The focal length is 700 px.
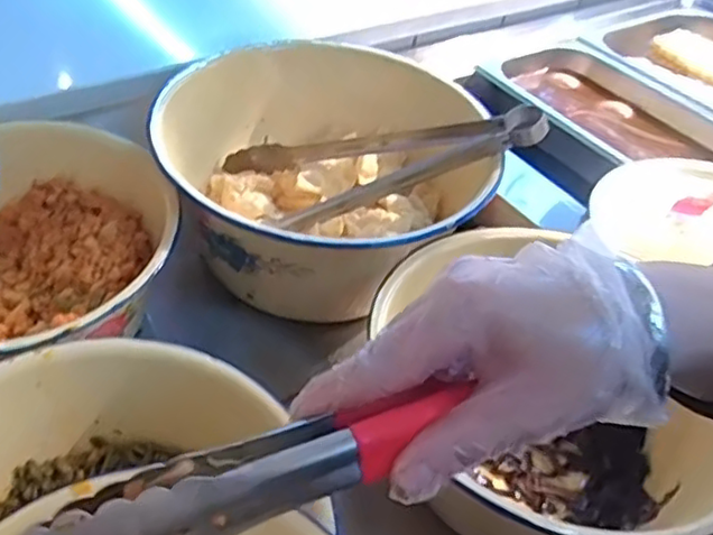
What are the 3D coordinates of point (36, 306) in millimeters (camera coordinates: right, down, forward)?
(-255, 31, 541)

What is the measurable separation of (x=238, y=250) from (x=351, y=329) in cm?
13.3

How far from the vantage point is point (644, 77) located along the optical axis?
2.890 ft

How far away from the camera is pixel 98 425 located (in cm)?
45.2

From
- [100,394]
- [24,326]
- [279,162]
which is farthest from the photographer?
[279,162]

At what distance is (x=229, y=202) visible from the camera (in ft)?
2.118

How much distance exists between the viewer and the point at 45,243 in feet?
1.890

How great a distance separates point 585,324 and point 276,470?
4.69 inches

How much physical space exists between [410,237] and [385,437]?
253mm

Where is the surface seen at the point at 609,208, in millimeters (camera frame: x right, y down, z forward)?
(219, -53, 633)

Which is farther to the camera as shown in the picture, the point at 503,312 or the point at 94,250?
the point at 94,250

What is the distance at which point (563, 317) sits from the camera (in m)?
0.253

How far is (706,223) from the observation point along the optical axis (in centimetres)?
60.7

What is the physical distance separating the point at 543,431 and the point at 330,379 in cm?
7.8

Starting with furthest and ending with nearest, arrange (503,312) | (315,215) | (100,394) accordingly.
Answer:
(315,215) → (100,394) → (503,312)

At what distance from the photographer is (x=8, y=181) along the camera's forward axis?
1.967 ft

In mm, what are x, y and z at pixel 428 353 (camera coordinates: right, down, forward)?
(25, 31, 256)

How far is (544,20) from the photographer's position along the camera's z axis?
0.923 metres

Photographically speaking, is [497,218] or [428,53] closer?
[497,218]

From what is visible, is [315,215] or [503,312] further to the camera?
[315,215]

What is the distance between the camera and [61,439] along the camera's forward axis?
0.444 metres

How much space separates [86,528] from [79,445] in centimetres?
24.5

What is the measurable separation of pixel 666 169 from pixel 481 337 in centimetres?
51.1
